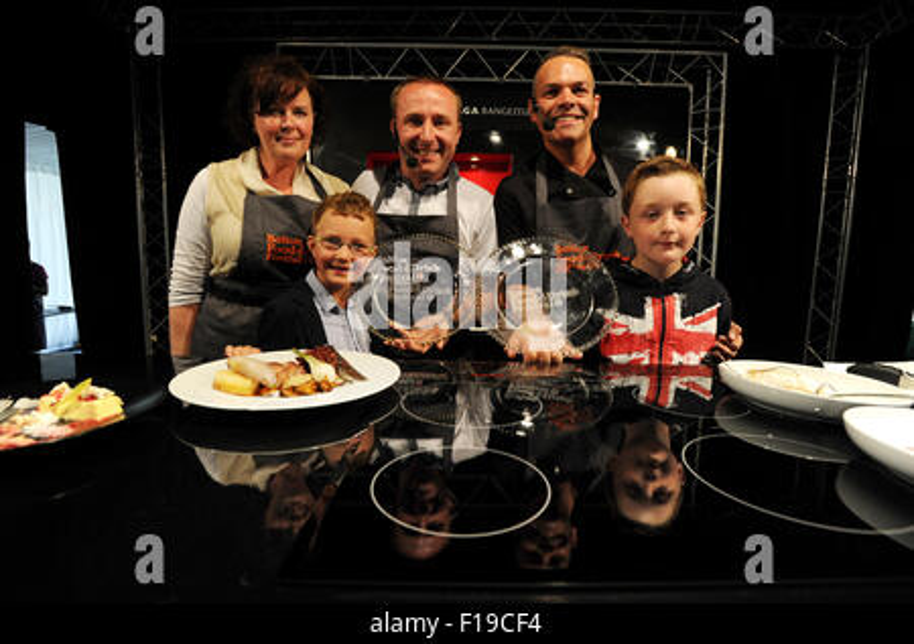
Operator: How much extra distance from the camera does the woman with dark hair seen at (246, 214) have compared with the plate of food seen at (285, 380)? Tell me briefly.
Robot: Around 81.9 cm, I think.
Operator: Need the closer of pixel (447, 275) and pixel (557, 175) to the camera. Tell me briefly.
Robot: Pixel (447, 275), I think.
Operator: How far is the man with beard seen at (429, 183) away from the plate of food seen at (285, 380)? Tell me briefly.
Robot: About 93.6 cm.
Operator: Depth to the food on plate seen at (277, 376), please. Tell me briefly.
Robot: Close to 67.5 cm.
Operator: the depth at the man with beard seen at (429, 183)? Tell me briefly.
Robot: Looks like 149.2 cm.
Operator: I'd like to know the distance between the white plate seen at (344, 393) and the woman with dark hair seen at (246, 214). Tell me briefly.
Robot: Somewhere around 99.9 cm.
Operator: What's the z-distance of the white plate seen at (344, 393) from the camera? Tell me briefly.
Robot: Depth: 65.7 cm.
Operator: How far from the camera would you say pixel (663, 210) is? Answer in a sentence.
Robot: I'd estimate 113.8 cm.
